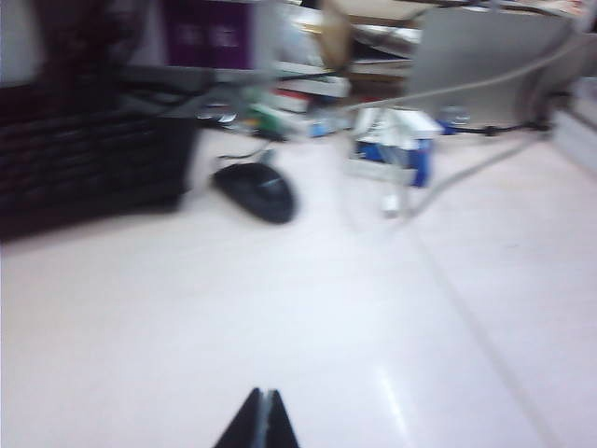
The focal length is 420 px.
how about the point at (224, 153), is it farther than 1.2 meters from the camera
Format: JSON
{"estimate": false}
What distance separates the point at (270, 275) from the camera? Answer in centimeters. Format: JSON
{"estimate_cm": 36.7}
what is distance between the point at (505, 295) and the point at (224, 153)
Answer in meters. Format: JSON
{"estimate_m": 0.355}
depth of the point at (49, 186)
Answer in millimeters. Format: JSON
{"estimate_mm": 370}
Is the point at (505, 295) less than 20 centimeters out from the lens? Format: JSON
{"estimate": false}
